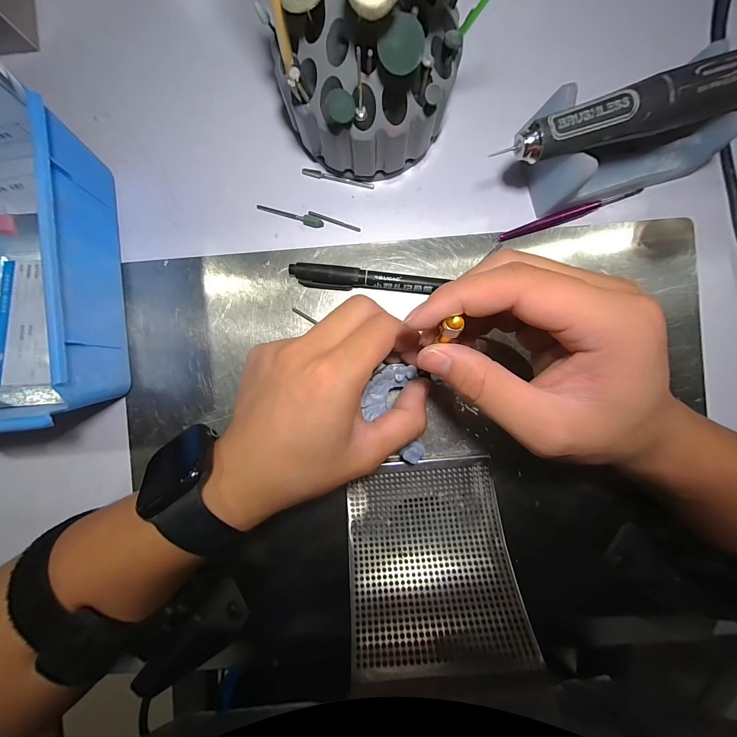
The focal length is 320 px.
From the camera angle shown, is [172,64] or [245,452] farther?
[172,64]

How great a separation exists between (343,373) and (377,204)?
137 mm

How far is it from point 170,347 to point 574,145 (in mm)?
276

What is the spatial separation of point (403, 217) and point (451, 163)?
50 millimetres

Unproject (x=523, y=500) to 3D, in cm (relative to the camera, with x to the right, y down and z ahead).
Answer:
(10.5, 9.0, 21.5)

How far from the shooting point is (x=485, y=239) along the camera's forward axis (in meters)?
0.216

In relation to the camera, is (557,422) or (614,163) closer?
(557,422)

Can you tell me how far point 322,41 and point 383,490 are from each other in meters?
0.248

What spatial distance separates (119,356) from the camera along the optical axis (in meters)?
0.204

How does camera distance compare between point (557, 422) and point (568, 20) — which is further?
point (568, 20)

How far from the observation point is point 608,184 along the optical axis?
0.208 meters

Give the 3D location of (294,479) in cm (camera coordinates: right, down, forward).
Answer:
(-3.6, 5.4, 15.5)

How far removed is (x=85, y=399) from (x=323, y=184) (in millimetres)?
196

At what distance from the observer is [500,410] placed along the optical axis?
138 mm

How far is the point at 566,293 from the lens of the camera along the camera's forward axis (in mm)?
118

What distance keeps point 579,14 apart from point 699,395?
1.033 feet

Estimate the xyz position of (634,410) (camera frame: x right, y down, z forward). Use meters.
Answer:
(0.105, 0.016, 0.125)

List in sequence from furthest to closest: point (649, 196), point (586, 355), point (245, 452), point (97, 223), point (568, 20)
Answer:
point (568, 20), point (649, 196), point (97, 223), point (245, 452), point (586, 355)

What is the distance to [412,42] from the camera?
0.465 feet

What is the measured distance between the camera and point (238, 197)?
0.219 metres

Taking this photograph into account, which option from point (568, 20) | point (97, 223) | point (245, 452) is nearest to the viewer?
point (245, 452)

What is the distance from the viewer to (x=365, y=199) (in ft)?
0.715

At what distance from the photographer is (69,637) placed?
0.149 meters
